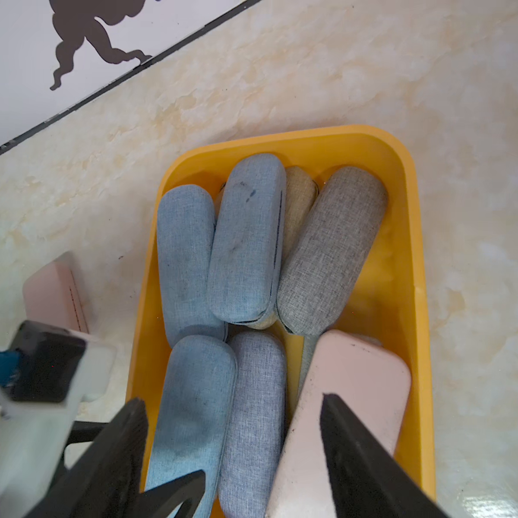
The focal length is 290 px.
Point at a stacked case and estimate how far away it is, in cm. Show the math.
Position in the image: (245, 243)
Opposite edges: (239, 324), (256, 154)
Span in pixels = √((256 − 239)² + (324 − 154)²) = 171 px
Physical span ≈ 15.9 cm
Depth = focal length × physical span ÷ span in pixels = 290 × 15.9 ÷ 171 = 27.0 cm
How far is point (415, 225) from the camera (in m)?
0.22
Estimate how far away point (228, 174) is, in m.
0.34
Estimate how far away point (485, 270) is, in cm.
26.4
